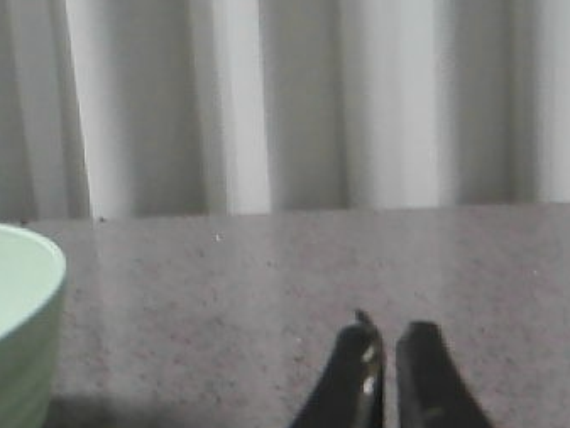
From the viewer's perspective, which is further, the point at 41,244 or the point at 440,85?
the point at 440,85

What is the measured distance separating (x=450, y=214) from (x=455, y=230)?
48 millimetres

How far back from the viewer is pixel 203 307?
517 millimetres

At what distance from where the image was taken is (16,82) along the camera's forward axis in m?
0.72

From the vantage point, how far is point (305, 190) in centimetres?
71.4

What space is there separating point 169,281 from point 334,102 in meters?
0.22

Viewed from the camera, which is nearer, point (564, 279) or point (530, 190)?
point (564, 279)

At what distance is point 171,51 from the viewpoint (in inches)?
27.35

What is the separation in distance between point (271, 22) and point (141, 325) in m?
0.29

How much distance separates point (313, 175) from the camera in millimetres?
710

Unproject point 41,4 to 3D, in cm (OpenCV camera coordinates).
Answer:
(-19.8, -17.2, 69.9)

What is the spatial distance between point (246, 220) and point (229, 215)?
2.6 centimetres

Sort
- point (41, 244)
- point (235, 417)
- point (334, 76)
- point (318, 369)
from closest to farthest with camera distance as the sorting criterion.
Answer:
1. point (41, 244)
2. point (235, 417)
3. point (318, 369)
4. point (334, 76)

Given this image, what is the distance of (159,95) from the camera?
0.71 metres

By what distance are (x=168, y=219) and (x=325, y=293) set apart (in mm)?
237

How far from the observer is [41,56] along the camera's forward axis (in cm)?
71.4

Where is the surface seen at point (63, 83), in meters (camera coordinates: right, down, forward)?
(-0.185, -0.110, 0.719)

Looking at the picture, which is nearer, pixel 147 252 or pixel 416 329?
pixel 416 329

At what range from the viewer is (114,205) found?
737mm

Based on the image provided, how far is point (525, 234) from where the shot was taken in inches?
23.57

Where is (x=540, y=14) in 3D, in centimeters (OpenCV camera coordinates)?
(20.4, -16.0, 64.0)

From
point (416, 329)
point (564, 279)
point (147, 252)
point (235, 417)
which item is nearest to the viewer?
point (416, 329)

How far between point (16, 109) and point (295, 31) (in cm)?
24.9
